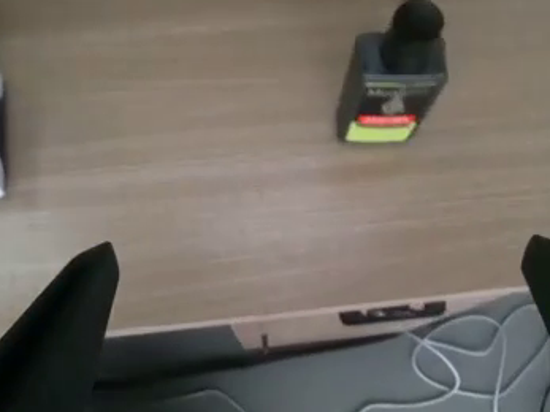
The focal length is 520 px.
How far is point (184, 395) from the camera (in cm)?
110.0
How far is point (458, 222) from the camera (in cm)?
43.5
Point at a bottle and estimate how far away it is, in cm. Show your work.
Location: (397, 73)
Endpoints: (347, 71), (446, 71)
Span in pixels = 446 - 347 = 99 px
Actual span ≈ 6.7 cm
Distance = focal length · actual span / span in pixels = 520 · 6.7 / 99 = 35.2 cm
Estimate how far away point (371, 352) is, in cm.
115.2
